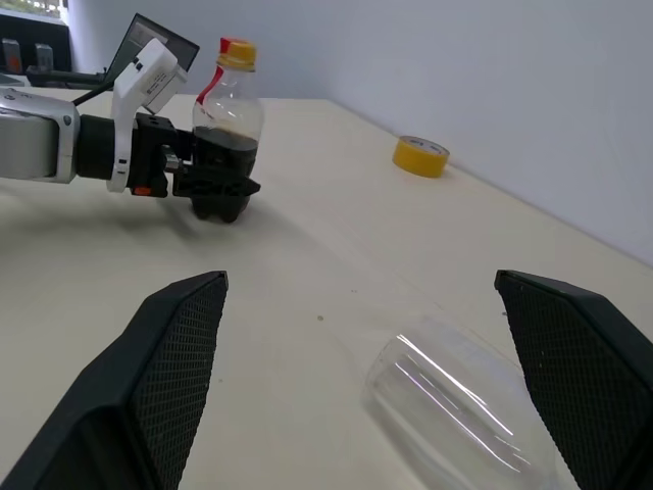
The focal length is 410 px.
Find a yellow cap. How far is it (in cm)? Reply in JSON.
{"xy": [237, 51], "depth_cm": 30.8}
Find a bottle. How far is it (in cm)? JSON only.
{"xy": [228, 111], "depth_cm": 32.7}
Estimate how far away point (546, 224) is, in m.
0.589
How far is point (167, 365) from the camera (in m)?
0.067
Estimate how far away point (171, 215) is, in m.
0.372
